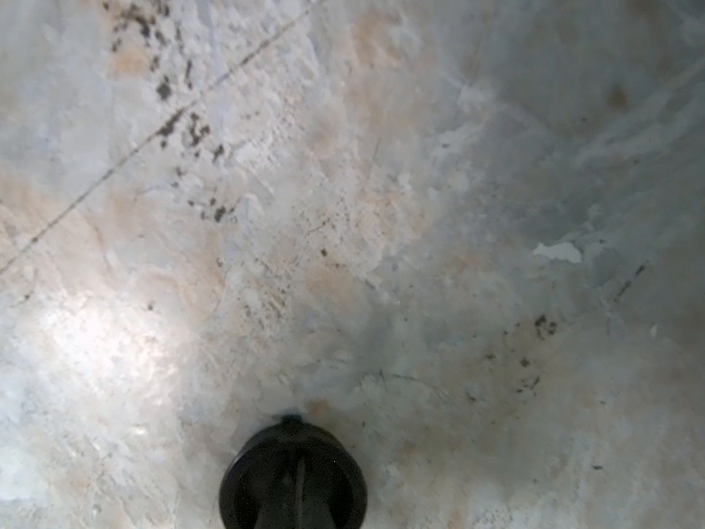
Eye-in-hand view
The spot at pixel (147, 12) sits 72 mm from the camera.
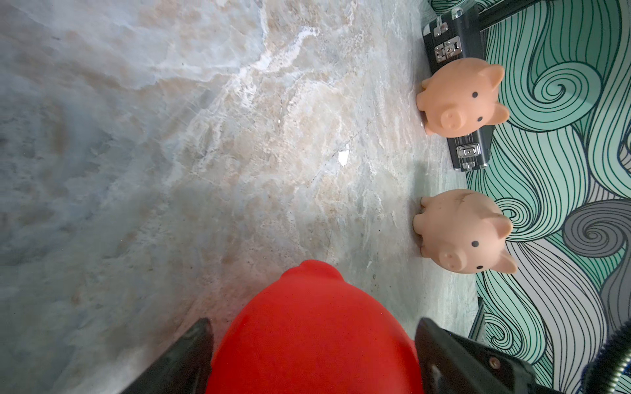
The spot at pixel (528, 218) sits 594 mm from the camera.
